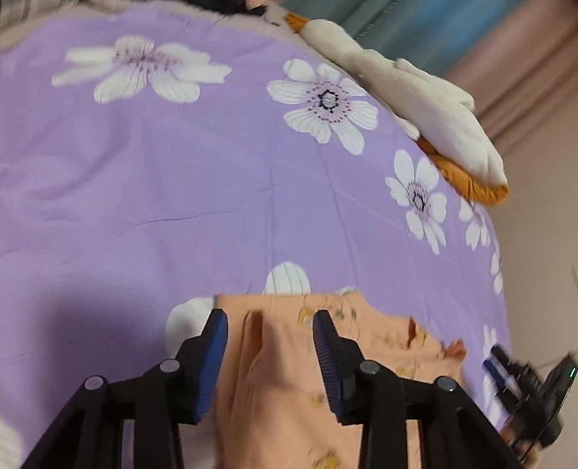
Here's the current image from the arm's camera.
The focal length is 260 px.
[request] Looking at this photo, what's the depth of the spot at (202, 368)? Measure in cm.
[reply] ~7.4 cm
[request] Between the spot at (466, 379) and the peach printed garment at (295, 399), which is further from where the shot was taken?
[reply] the spot at (466, 379)
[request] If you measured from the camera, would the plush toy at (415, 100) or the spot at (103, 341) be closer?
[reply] the spot at (103, 341)
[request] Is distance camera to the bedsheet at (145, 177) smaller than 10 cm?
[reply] no
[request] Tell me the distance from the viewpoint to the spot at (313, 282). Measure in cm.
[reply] ~24.0 cm
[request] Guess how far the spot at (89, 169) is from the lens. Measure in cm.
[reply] ~16.1 cm
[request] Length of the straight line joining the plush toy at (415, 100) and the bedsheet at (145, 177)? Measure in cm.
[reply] ~64.3 cm
